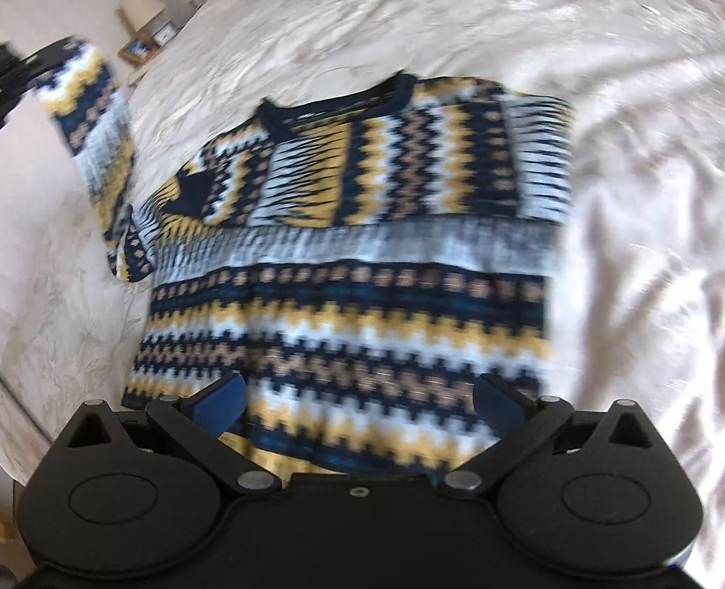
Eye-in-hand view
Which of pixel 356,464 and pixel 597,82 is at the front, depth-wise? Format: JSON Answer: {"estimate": "pixel 356,464"}
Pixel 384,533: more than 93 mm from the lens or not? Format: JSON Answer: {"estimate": false}
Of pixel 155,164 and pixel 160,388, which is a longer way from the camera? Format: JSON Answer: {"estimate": "pixel 155,164"}
